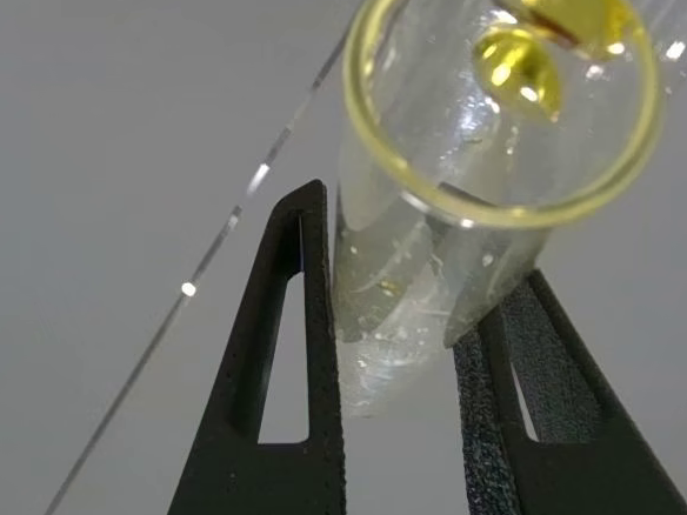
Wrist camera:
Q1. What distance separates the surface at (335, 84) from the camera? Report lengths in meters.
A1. About 0.415 m from the camera.

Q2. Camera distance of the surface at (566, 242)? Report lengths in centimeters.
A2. It's 45.9 cm away.

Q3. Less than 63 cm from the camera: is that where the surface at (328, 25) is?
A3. Yep

